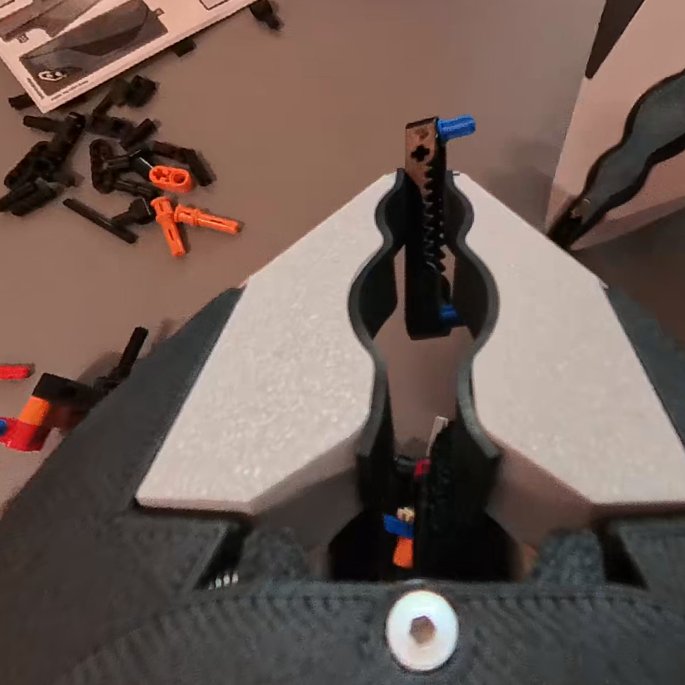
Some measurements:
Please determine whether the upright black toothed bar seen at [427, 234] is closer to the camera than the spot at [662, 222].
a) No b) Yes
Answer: b
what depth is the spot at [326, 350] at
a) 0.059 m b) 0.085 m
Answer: b
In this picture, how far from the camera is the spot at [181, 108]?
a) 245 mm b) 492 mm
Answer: a
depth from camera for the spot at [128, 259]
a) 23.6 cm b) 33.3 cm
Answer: a
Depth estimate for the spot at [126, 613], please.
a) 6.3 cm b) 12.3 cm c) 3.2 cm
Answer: a
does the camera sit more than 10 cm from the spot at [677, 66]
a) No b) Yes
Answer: b
